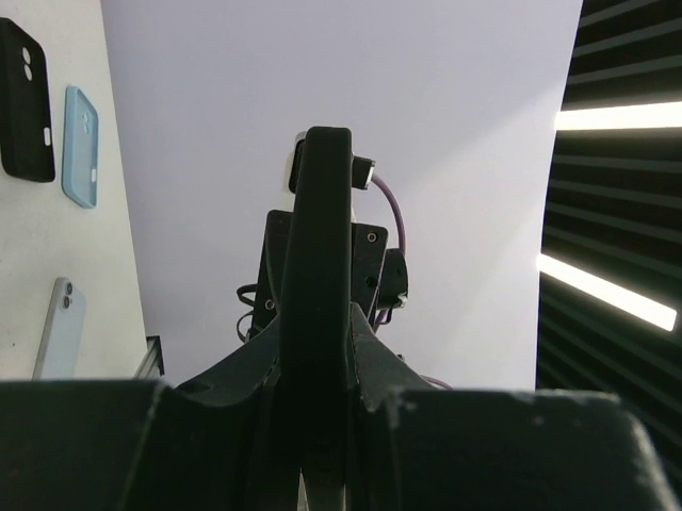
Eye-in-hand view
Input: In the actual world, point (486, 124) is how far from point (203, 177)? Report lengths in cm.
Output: 61.3 centimetres
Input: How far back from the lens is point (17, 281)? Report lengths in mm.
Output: 409 millimetres
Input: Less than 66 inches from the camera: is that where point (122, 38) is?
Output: Yes
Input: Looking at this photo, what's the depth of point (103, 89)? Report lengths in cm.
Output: 66.7 centimetres
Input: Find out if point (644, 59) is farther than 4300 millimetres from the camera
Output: No
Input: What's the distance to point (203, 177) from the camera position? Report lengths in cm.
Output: 81.7 centimetres
